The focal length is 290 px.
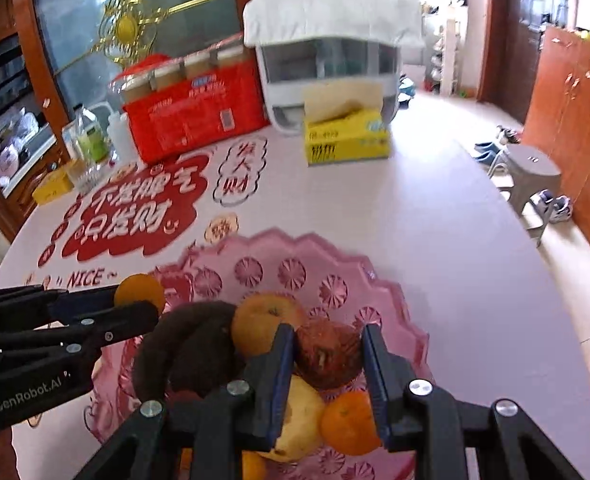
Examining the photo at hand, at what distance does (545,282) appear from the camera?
0.249 m

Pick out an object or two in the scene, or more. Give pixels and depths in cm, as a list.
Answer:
- brown wrinkled fruit (329, 352): 10.3 cm
- pink tray (279, 257): 27.0 cm

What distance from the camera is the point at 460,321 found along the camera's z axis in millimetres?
247

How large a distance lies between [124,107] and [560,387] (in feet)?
2.657

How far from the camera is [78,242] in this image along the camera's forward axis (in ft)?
1.473

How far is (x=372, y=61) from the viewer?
1.440 feet

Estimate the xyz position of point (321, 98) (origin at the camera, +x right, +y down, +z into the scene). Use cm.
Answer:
(3.8, -22.7, 42.5)

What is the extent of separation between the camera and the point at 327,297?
251mm

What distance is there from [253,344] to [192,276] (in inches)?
4.13

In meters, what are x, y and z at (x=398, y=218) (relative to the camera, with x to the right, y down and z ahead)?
(0.131, -0.028, 0.355)

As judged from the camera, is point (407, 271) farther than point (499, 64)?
No

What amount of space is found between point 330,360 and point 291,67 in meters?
0.491

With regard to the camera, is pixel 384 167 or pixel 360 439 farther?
pixel 384 167

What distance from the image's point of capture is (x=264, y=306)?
219 mm

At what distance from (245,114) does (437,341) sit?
1.757 feet

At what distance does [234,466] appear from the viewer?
5.0 centimetres

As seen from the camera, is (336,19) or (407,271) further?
(336,19)

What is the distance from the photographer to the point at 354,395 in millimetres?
165
